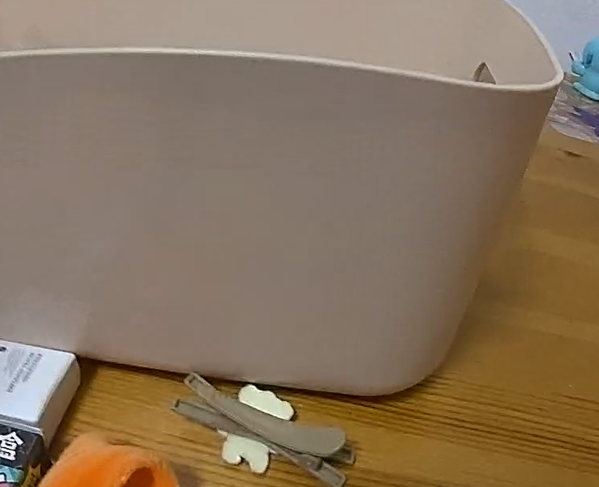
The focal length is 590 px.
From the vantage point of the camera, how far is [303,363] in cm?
17.9

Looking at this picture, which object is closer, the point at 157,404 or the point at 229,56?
the point at 229,56

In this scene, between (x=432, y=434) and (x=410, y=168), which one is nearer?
(x=410, y=168)

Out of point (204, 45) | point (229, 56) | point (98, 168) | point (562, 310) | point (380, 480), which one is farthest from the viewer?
point (204, 45)

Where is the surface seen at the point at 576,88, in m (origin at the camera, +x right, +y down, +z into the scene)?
(0.269, -0.164, 0.534)

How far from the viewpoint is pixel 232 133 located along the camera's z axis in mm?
129

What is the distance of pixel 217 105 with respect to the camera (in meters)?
0.125

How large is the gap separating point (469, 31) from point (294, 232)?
17.1 centimetres

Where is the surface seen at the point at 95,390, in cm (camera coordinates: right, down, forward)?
(-6.9, 4.9, 19.1)

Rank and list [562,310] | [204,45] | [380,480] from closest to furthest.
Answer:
[380,480], [562,310], [204,45]

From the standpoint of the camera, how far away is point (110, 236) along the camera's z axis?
152 mm

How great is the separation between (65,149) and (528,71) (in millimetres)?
136

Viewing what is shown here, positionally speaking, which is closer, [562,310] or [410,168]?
[410,168]

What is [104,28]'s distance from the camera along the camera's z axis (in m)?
0.313

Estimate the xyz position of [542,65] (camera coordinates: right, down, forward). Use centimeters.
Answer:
(6.9, -5.4, 15.8)

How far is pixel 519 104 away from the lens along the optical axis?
0.409 feet

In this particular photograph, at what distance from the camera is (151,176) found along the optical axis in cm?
13.8

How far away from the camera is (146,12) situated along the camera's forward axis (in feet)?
1.009

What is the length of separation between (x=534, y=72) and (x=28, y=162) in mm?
142

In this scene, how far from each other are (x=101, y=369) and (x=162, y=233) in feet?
0.245

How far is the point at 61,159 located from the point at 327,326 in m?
0.085

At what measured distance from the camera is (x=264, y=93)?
4.80 inches
